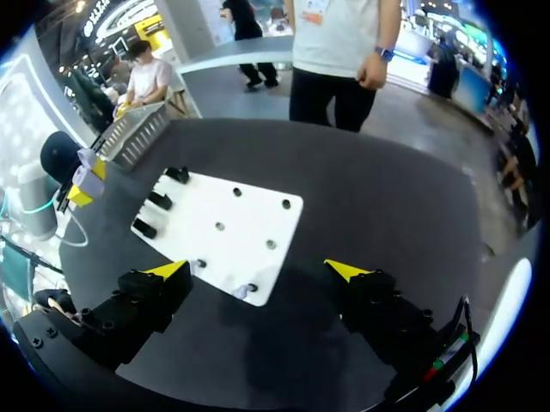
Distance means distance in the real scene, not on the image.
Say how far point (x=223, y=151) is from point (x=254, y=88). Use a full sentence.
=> The direct distance between point (x=223, y=151) and point (x=254, y=88) works out to 215.6 cm.
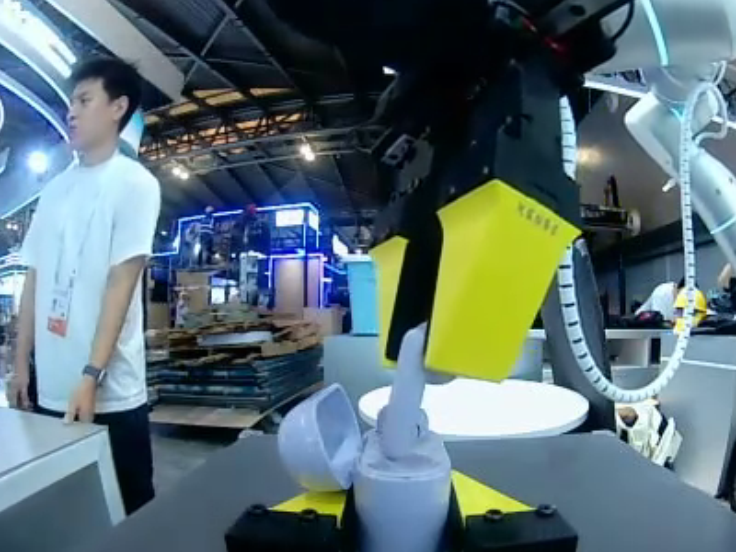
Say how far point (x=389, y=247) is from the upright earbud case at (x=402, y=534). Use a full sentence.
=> The direct distance between point (x=389, y=247) and the upright earbud case at (x=402, y=534) works out to 7.7 cm.
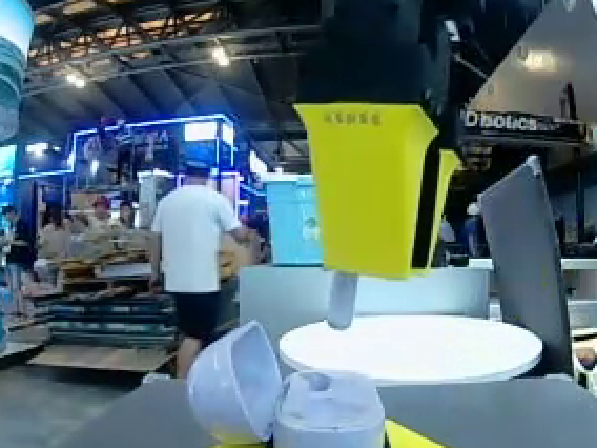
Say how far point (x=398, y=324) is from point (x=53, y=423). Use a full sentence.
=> The direct distance between point (x=398, y=324) and point (x=53, y=423) works out to 185.8 cm.
